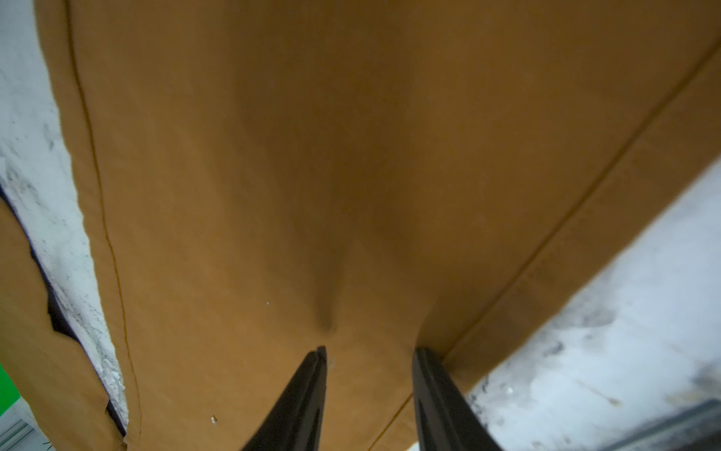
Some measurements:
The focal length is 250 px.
Point <158, 273> or point <353, 314>, farther from camera?
point <158, 273>
is point <118, 73> behind point <108, 287> depth-wise
(yes/no)
no
Identify whichever of point <147, 199> and point <290, 187> lies farther from the camera.
point <147, 199>
